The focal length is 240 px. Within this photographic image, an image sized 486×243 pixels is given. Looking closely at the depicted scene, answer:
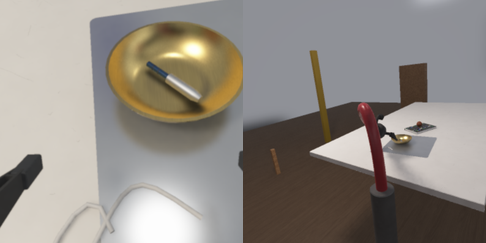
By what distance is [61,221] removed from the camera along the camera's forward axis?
0.616 feet

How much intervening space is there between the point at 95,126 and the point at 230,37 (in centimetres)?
18.7

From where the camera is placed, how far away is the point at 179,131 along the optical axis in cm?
21.4

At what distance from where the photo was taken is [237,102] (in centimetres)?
22.3

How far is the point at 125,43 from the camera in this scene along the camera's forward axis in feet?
0.803

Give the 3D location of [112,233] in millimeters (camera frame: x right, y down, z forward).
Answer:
(-6, 79, 179)

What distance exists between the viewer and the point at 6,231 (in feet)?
0.620

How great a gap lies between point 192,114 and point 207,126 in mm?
19

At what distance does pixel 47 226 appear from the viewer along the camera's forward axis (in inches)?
7.38

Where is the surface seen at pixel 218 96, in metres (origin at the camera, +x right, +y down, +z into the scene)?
(0.088, -0.023, 0.215)

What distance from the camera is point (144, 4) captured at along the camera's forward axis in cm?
32.5

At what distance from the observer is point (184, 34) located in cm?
25.1

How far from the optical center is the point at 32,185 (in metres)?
0.205

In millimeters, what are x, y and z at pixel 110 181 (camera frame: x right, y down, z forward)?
(-9, 48, 199)
